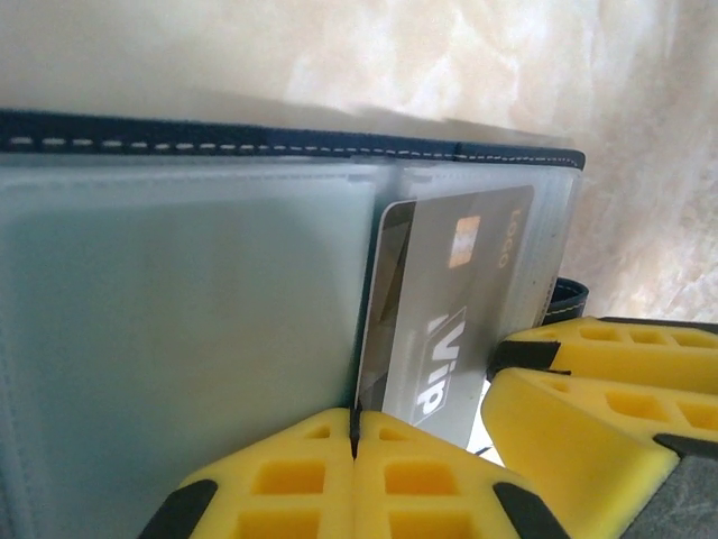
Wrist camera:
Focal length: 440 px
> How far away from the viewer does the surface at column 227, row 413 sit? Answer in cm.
7.2
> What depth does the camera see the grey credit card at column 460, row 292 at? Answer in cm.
10.1
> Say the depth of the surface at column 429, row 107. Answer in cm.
9.0
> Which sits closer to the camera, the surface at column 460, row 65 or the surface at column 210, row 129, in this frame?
surface at column 210, row 129
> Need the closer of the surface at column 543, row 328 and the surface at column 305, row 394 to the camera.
surface at column 305, row 394
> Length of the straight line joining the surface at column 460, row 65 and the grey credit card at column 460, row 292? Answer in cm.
4.9
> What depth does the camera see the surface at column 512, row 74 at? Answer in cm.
10.2
